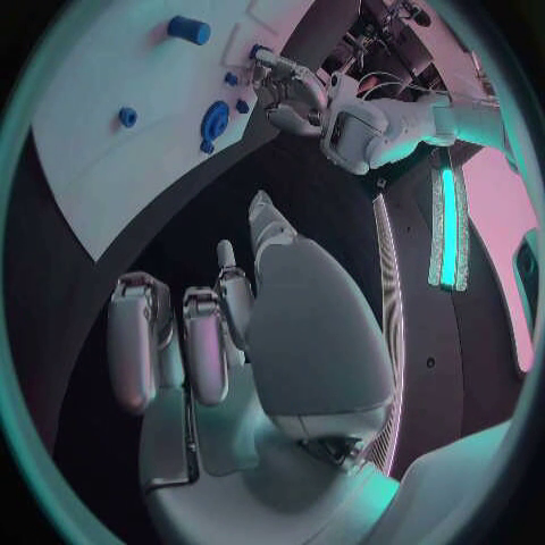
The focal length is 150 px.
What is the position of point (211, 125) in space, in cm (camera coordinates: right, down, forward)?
(-9.3, -19.4, 19.9)

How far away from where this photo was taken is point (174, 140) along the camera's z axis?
0.16m

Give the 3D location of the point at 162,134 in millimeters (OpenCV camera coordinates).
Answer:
(-133, -140, 137)

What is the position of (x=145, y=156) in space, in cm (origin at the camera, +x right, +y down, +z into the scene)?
(-15.2, -11.6, 13.4)

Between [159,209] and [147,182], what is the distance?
90 millimetres

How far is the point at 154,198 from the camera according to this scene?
0.21 meters

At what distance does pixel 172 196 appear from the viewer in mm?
264

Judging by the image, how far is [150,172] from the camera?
15.9 cm

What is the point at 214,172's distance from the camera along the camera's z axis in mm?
367

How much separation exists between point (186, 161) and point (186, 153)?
0.02 meters

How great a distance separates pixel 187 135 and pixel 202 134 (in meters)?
0.03

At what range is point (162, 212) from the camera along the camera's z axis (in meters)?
0.26

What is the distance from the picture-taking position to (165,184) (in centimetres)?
20.9

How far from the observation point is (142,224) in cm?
21.6

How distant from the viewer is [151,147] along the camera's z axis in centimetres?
13.3
